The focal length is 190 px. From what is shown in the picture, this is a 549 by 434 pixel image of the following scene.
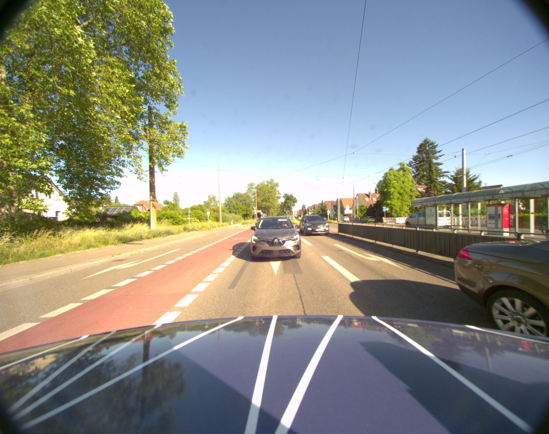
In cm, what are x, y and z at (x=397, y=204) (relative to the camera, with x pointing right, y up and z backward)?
(2461, 290, -3908)

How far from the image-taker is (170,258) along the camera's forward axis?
27.9 feet

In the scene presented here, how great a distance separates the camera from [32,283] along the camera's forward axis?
207 inches

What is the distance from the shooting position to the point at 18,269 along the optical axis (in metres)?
6.41

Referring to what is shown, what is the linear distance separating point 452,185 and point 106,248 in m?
63.1

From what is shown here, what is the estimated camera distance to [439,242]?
19.3 feet

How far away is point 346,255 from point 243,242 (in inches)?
277

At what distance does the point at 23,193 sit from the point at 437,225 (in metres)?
26.4

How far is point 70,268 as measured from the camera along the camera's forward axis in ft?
21.9

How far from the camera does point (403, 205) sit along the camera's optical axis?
4025cm

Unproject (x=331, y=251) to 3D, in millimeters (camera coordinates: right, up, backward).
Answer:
(2627, -1498, -9087)

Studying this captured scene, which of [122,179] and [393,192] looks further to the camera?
[393,192]

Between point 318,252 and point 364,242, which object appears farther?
point 364,242

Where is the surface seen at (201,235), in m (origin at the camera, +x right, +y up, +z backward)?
(-6.67, -1.50, -17.27)

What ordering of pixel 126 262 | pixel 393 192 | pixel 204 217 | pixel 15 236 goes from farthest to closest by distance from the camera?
pixel 393 192, pixel 204 217, pixel 15 236, pixel 126 262

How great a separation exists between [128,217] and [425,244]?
35.6m

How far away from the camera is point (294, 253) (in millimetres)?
6540

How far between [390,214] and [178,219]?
40655mm

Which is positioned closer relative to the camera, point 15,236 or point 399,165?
point 15,236

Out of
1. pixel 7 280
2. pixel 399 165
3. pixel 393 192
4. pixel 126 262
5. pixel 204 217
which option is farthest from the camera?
pixel 399 165

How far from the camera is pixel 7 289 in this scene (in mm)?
4768

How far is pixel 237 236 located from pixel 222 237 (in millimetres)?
1242

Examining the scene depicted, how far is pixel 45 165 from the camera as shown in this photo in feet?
24.4
